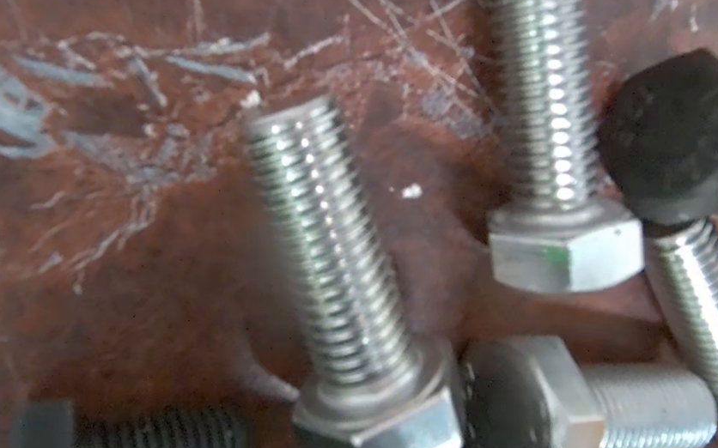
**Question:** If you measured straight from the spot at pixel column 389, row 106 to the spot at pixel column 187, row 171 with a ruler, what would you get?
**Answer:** roughly 0.033 m

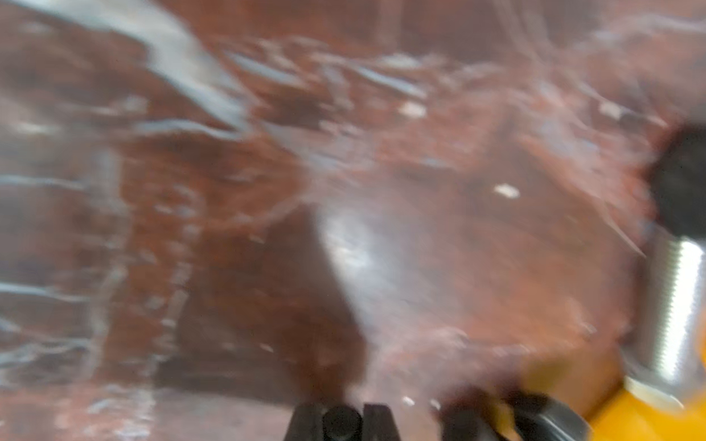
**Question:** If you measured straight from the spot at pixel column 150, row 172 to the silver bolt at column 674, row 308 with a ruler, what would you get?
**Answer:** roughly 0.133 m

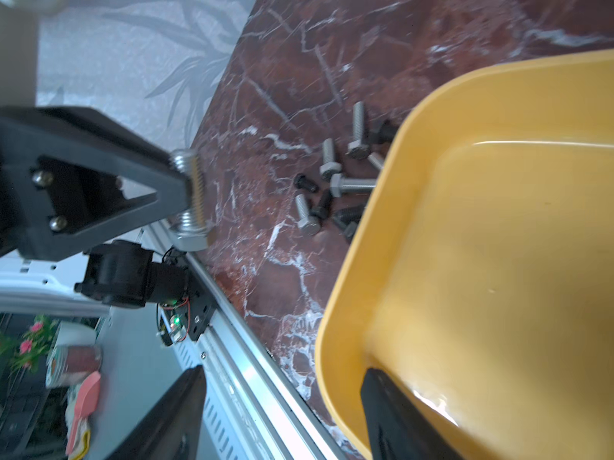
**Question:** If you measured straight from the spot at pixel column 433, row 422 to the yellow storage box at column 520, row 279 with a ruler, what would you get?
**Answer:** roughly 0.113 m

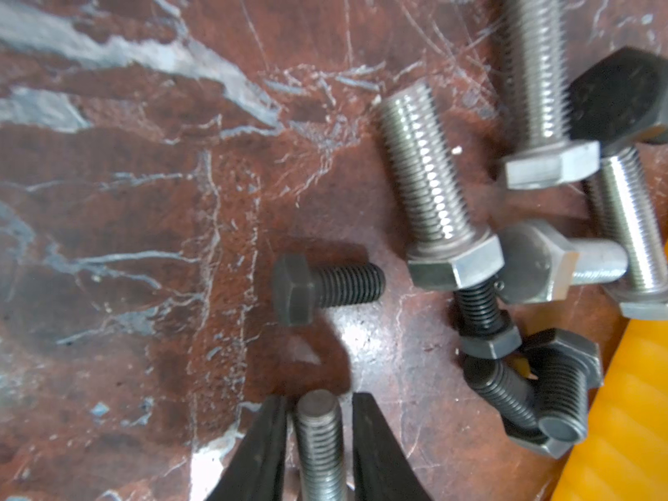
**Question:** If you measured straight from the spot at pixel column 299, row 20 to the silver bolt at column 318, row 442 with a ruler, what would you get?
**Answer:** roughly 0.113 m

